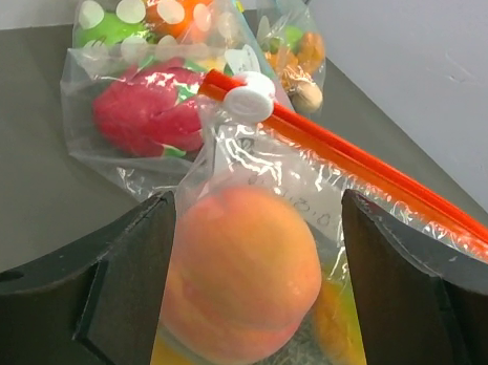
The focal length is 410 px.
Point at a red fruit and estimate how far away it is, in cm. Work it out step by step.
Pixel: (140, 114)
Edge pixels: (144, 69), (156, 155)
Span in pixels = √((156 - 144)² + (155 - 69)²) = 87 px
Actual span ≈ 7.9 cm
Distance = focal length · actual span / span in pixels = 410 · 7.9 / 87 = 37.2 cm
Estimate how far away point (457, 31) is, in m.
0.70
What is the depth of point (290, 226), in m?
0.16
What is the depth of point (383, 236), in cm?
9.9
